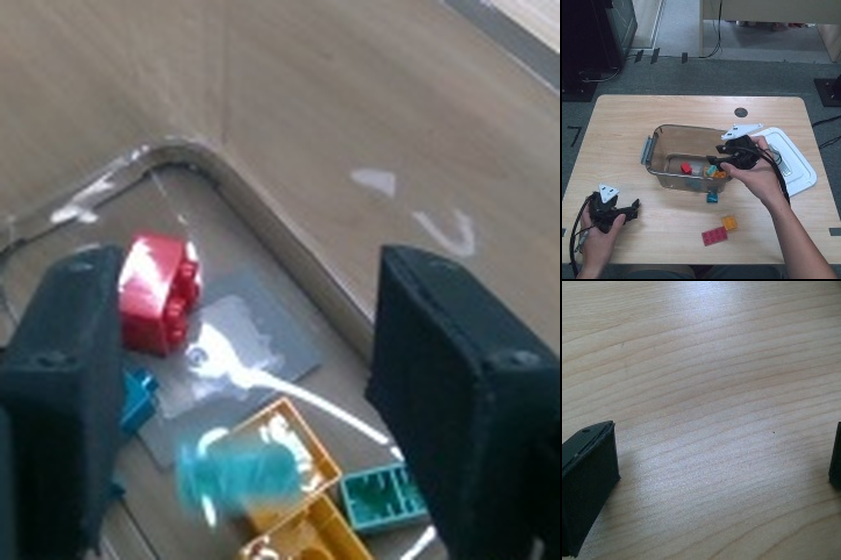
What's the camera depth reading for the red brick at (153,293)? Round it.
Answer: Approx. 0.24m.
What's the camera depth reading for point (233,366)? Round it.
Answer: Approx. 0.26m.
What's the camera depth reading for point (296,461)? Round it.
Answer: Approx. 0.24m.
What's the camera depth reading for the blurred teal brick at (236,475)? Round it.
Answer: Approx. 0.24m.
